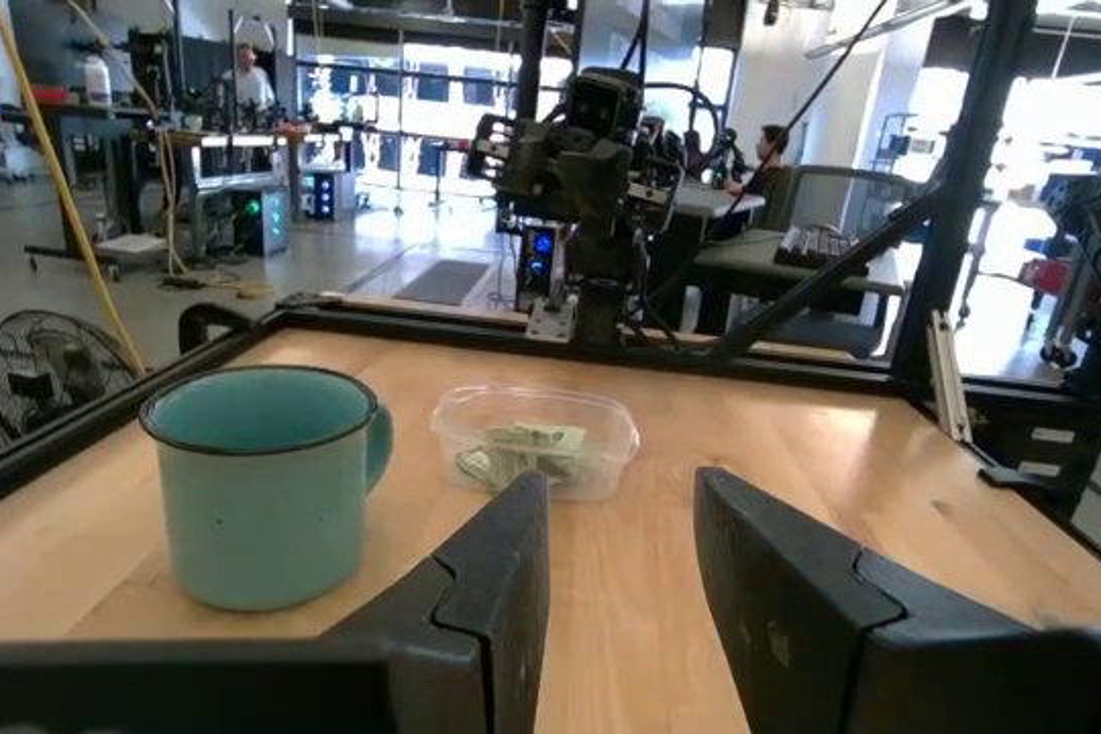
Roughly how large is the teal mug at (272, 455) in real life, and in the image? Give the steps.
True size ≈ 13.6 cm
Endpoints: (254, 367), (304, 600)
Size in the image = √((304 - 254)² + (600 - 367)²) = 238 px
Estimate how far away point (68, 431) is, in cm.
45.0
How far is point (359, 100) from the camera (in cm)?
460.3
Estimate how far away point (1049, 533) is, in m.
0.49
